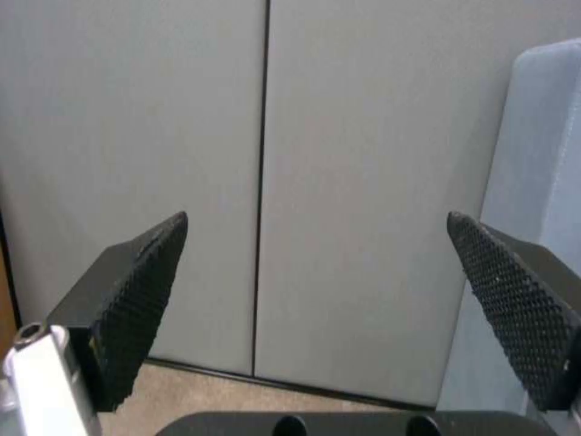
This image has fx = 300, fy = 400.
sensor-to-point at (131, 226) distance ... 59.3 centimetres
the point at (63, 418) depth (from camera) ... 5.8 centimetres
straight-line distance the point at (500, 99) to the point at (131, 226) ... 68.2 centimetres
